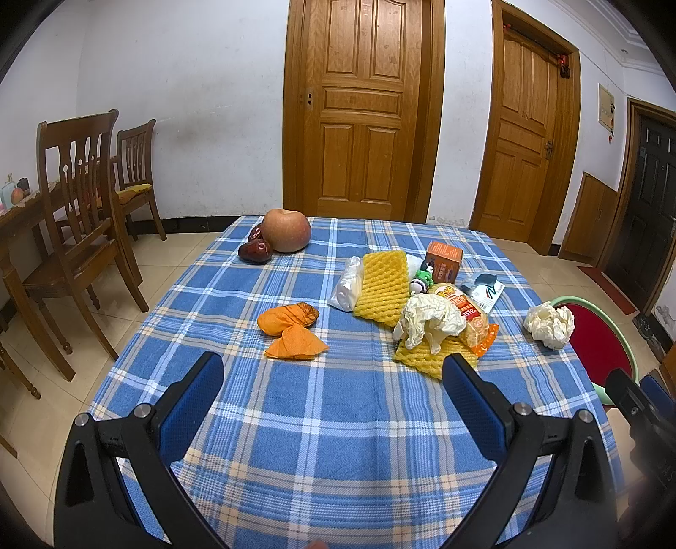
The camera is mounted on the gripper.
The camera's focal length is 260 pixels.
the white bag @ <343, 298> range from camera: 28 centimeters.
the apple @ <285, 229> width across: 7 centimeters.
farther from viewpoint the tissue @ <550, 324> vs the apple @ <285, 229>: The apple.
